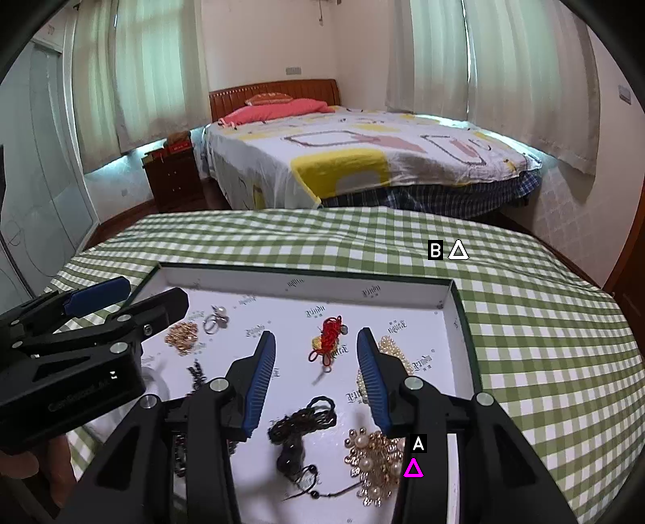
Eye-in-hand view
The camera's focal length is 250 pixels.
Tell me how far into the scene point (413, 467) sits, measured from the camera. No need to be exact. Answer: ~4 cm
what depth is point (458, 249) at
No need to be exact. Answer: ~33 cm
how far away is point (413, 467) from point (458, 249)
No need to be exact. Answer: ~36 cm
